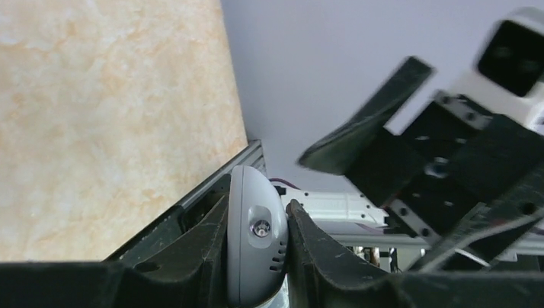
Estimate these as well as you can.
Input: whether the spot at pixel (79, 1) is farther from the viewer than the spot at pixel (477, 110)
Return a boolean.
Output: True
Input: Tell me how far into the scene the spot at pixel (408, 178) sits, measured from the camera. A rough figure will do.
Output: Around 238 mm.
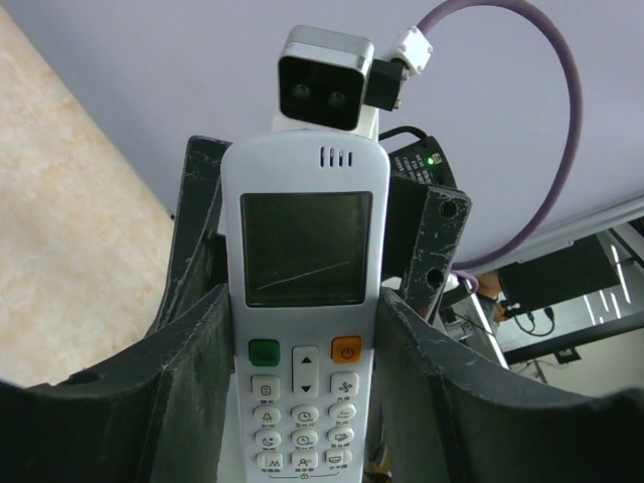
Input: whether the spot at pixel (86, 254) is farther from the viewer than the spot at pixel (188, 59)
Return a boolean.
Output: False
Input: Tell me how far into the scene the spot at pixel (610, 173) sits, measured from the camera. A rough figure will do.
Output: Around 751 mm.
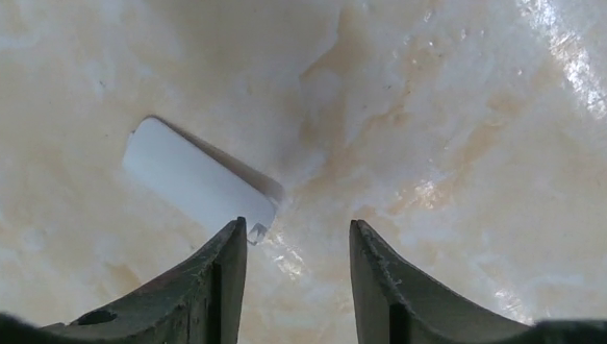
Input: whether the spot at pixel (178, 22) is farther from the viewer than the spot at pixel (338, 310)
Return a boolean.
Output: False
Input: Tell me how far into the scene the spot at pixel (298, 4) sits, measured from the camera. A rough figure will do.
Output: Around 142 mm.
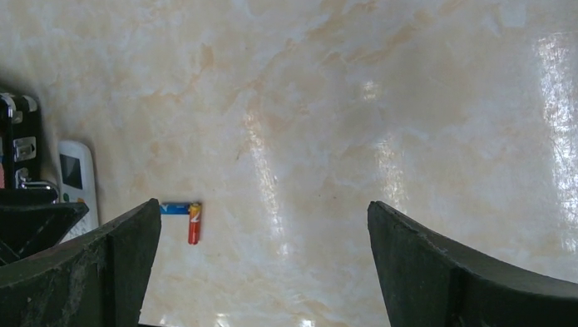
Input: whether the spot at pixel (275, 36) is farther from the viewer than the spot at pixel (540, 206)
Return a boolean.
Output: True
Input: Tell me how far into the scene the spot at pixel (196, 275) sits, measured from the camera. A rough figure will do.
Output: Around 376 mm.
